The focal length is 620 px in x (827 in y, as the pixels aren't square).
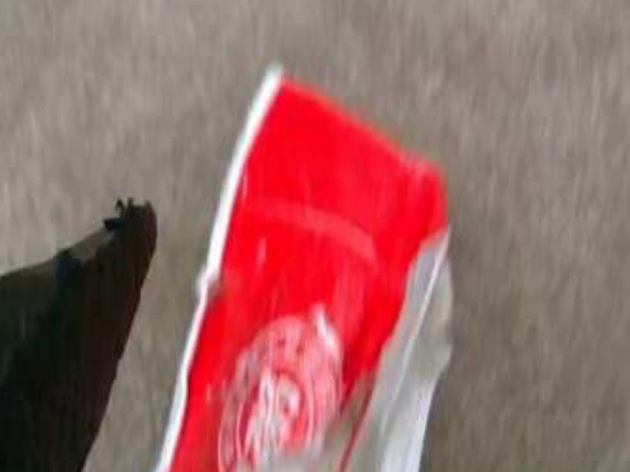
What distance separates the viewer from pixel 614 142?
0.24 metres

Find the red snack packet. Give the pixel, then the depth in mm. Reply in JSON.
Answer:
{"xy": [294, 404], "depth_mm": 167}

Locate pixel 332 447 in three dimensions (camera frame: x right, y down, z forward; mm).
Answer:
(5, 41, 161)

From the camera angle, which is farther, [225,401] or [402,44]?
[402,44]

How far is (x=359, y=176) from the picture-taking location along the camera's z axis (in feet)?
0.64

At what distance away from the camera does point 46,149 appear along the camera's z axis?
9.22 inches

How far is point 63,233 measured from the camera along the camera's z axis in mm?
226

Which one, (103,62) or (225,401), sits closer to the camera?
(225,401)

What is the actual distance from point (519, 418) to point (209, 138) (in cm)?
13.6

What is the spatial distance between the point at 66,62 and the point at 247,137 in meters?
0.08

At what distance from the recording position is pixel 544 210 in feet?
0.75

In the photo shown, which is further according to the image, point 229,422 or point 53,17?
point 53,17

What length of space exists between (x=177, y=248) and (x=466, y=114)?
0.380 ft

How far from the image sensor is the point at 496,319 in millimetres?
219

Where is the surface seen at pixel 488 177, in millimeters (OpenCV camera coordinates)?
(67, -17, 232)

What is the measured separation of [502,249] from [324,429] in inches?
3.87

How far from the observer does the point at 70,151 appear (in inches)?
9.21

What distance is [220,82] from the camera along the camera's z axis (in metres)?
0.24
